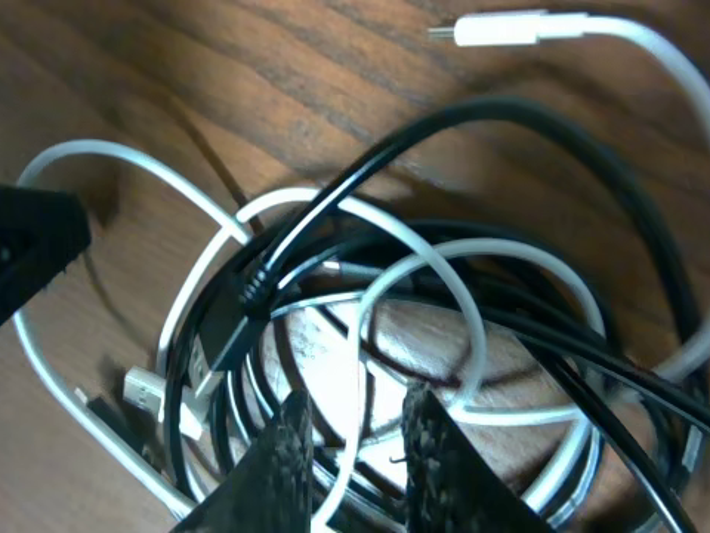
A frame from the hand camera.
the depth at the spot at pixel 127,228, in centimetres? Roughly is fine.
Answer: 14 centimetres
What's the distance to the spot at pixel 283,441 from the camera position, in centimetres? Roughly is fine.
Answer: 8 centimetres
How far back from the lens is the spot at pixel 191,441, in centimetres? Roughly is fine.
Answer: 14 centimetres
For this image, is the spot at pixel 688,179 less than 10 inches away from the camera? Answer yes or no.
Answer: yes
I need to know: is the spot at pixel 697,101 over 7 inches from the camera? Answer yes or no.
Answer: no
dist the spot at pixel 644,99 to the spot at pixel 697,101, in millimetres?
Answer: 10 millimetres
